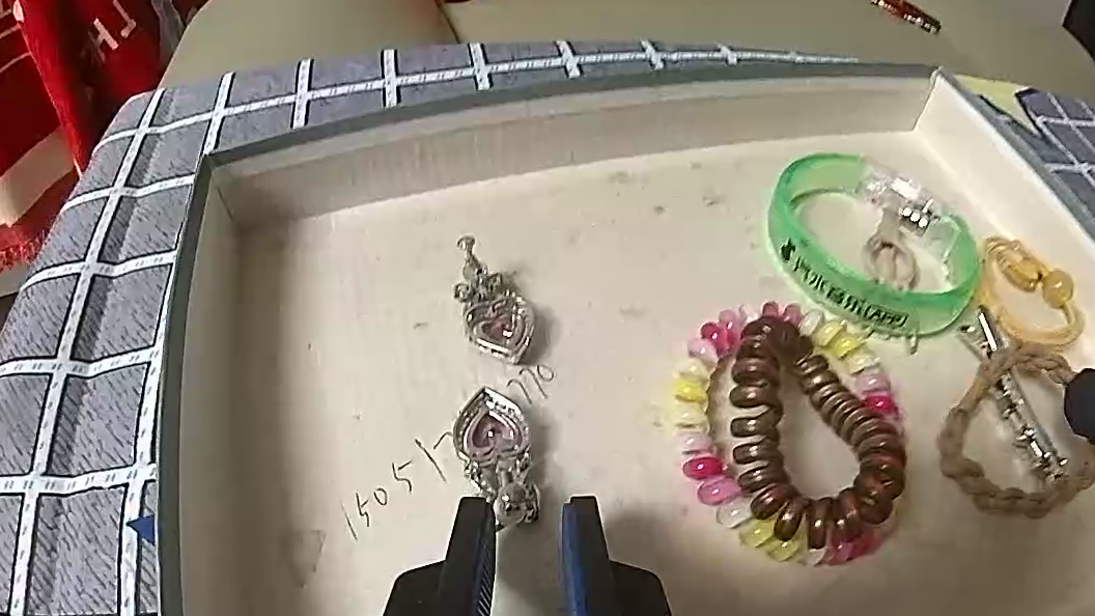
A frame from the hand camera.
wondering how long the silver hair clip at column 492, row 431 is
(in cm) 3.3cm
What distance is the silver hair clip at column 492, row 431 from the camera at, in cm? 14.6cm
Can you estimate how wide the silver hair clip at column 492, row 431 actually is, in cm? 1.6cm
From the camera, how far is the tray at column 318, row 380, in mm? 162mm
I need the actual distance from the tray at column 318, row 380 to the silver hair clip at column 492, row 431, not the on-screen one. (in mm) 51mm
